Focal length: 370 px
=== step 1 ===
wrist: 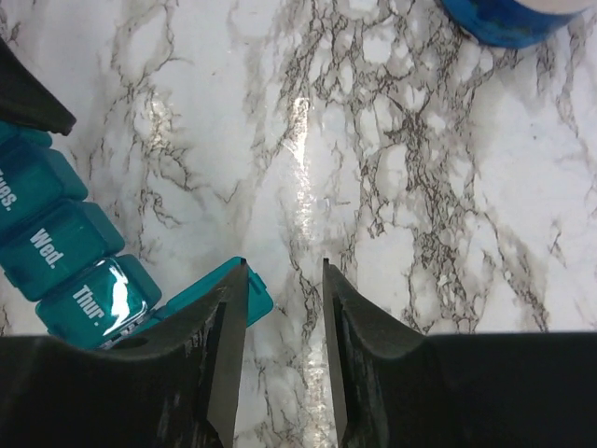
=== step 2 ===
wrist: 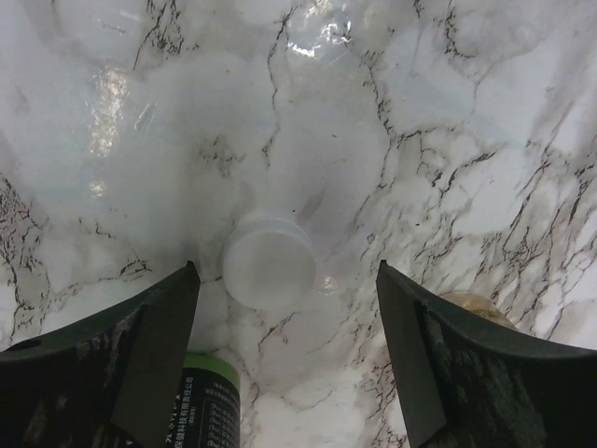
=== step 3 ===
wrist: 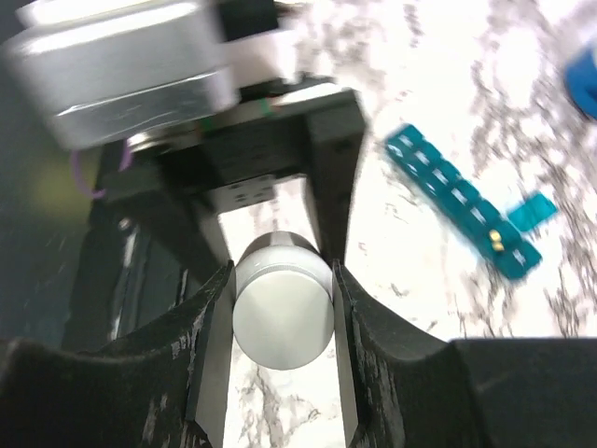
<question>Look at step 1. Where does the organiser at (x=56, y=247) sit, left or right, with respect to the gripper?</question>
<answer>left</answer>
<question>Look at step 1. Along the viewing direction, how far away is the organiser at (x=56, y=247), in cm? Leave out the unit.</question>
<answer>14.5</answer>
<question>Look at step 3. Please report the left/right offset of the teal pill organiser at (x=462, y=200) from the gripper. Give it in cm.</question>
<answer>right 17.9</answer>
